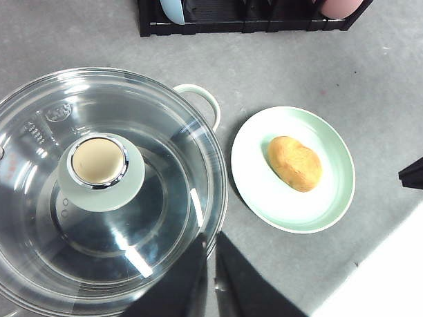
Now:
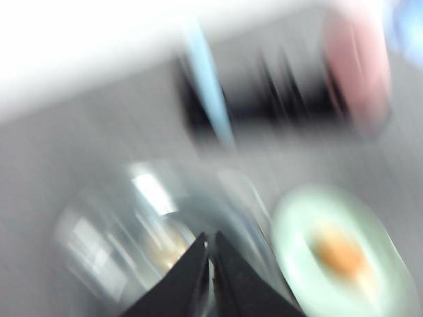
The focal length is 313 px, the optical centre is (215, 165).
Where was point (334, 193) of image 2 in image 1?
[300, 104]
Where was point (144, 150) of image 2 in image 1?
[83, 42]
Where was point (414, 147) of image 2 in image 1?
[389, 58]
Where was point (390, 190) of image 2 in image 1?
[357, 104]
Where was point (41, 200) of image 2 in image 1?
out of view
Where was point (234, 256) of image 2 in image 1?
on the gripper
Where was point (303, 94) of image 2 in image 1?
out of view
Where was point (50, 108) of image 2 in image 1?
out of view
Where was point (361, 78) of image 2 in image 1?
out of view
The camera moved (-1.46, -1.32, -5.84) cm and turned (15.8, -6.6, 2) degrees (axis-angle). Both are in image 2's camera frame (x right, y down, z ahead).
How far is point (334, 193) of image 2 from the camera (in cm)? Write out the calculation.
Match in image 1: (300, 104)
Lens distortion: small
Without the rotation = (300, 104) rotated by (-15.8, 6.6, -2) degrees = (338, 187)
Disparity in y = 187 − 193 = -6 px, too small to triangulate
Depth by eye ≈ 60.1 cm
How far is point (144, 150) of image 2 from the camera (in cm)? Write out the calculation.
Match in image 1: (83, 42)
Lens distortion: small
Without the rotation = (83, 42) rotated by (-15.8, 6.6, -2) degrees = (128, 140)
Disparity in x = 128 − 144 = -16 px
Pixels from centre = 128 − 215 = -87 px
Depth = (focal length × move right − pixels from centre × move ahead) ÷ disparity = (313 × (-1.46) − (-87) × (-5.84)) ÷ (-16) = (-456.98 − 508.08) ÷ (-16) = -965.06 ÷ (-16) = 60.3 cm
